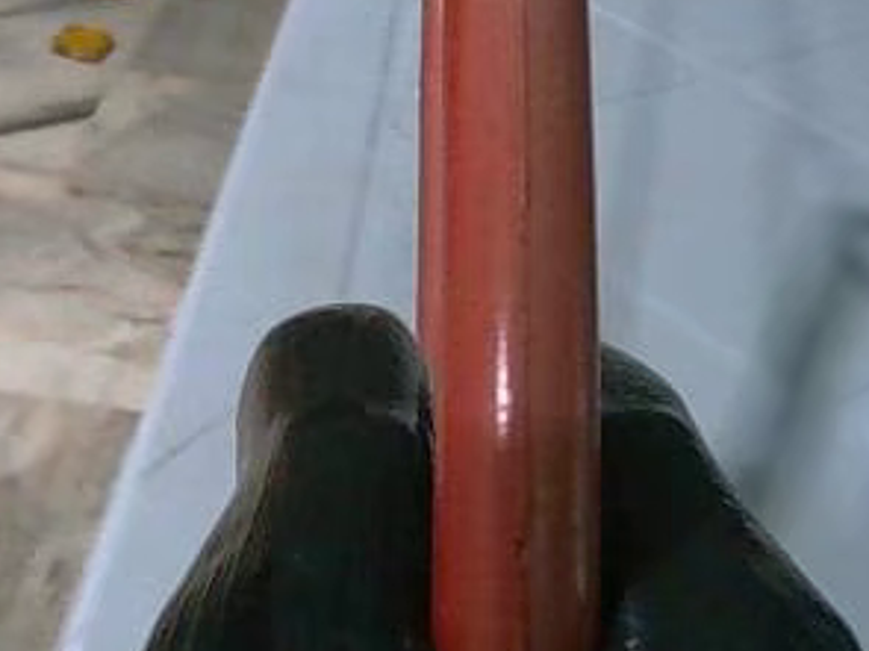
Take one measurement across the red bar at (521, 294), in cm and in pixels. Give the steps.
Physical size ≈ 1.1 cm
Edge pixels: (416, 293), (596, 295)
Size in pixels = √((596 − 416)² + (295 − 293)²) = 180 px
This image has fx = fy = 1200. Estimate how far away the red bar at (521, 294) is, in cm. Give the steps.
Distance = focal length × physical size / size in pixels = 1200 × 1.1 / 180 = 7.3 cm
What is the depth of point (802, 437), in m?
0.239
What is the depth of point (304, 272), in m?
0.249
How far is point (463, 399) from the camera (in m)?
0.065
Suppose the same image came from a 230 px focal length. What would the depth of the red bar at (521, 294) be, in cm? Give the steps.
Distance = focal length × physical size / size in pixels = 230 × 1.1 / 180 = 1.4 cm
